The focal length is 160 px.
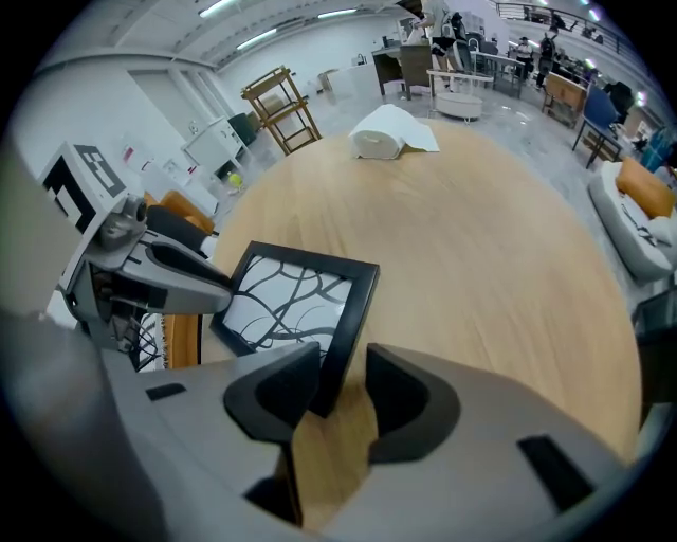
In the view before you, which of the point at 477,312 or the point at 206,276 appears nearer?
the point at 477,312

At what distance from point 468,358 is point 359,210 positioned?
0.516ft

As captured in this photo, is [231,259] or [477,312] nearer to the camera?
[477,312]

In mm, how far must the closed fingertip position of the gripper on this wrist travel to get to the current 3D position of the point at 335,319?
17

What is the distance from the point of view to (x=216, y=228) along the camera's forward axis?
1.243 metres

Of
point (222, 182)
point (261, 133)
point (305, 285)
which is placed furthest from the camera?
point (261, 133)

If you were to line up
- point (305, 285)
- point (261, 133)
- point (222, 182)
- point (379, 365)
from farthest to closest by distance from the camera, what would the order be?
point (261, 133)
point (222, 182)
point (305, 285)
point (379, 365)

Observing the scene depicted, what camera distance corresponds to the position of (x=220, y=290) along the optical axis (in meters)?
0.126

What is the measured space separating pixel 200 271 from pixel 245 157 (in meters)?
2.962

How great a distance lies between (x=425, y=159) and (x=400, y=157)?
3.4 centimetres

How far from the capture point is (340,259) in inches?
5.12

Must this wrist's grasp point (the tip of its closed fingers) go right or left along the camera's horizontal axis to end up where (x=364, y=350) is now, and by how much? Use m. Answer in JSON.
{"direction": "right", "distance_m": 0.022}

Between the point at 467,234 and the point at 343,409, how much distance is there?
16.6 centimetres

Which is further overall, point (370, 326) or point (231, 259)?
point (231, 259)

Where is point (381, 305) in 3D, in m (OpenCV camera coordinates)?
(0.029, 0.028, 0.114)

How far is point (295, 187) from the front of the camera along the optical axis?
0.218 metres

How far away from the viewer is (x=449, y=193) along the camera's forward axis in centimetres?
13.6

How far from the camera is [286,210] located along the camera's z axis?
0.653 ft

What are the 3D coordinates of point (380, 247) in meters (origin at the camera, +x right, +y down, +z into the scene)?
(0.032, -0.018, 0.134)

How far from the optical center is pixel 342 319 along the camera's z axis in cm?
10.9

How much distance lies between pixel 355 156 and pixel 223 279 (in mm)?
239

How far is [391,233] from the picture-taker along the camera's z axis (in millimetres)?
137

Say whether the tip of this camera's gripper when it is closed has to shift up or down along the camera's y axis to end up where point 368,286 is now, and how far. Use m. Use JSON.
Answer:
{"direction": "up", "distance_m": 0.039}

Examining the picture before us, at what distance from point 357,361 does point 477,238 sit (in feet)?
0.451

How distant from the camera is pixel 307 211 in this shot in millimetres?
184

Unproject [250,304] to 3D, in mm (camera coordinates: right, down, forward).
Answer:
(-90, 36, 141)

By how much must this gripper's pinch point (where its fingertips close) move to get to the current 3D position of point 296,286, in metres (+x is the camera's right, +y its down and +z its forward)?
(-0.033, -0.037, 0.027)
